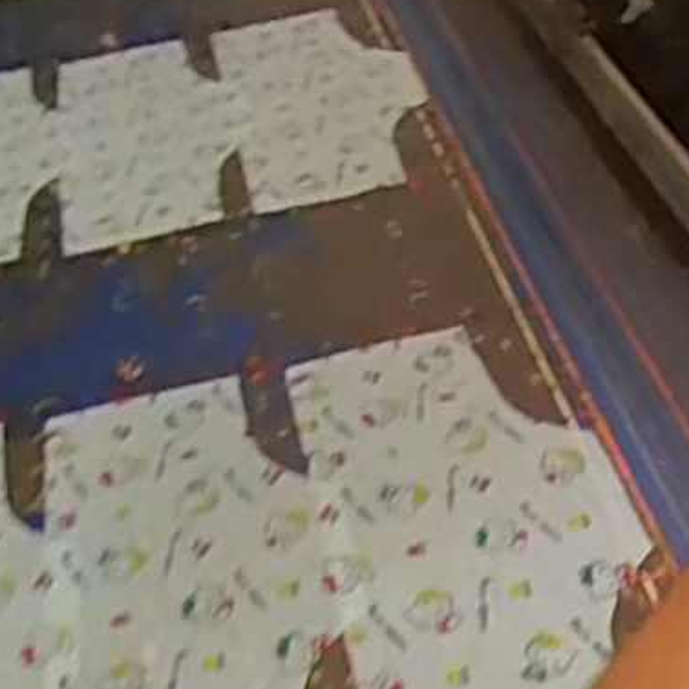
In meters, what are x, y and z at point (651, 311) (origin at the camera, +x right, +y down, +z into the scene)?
(0.201, -0.021, 0.702)

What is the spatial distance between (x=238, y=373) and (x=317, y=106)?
331mm

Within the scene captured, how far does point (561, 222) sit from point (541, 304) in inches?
3.68

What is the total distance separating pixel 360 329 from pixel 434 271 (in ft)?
0.214

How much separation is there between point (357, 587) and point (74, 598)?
15.2 cm

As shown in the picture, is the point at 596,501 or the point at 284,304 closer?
the point at 596,501

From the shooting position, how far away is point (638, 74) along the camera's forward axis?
2605 mm

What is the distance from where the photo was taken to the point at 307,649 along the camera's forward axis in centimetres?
52.9

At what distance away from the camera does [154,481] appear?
0.638 metres

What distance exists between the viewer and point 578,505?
576 mm

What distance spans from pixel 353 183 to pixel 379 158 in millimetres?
35

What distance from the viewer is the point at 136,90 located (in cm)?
98.2

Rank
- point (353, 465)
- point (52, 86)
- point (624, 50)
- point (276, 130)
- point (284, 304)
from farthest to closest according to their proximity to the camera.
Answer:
1. point (624, 50)
2. point (52, 86)
3. point (276, 130)
4. point (284, 304)
5. point (353, 465)

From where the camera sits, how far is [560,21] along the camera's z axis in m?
0.957

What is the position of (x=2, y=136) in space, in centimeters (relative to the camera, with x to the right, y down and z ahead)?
(-29.2, -17.7, 96.4)

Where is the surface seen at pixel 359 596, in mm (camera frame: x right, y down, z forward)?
(7, 130, 550)

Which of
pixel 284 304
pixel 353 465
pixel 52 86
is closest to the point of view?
pixel 353 465

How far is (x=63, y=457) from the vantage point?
659mm

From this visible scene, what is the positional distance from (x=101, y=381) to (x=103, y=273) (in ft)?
0.410

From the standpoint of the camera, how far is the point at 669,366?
0.657 meters

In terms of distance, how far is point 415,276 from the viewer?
2.447 feet

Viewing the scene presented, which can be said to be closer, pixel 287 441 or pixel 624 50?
pixel 287 441

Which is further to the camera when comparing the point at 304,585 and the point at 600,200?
the point at 600,200
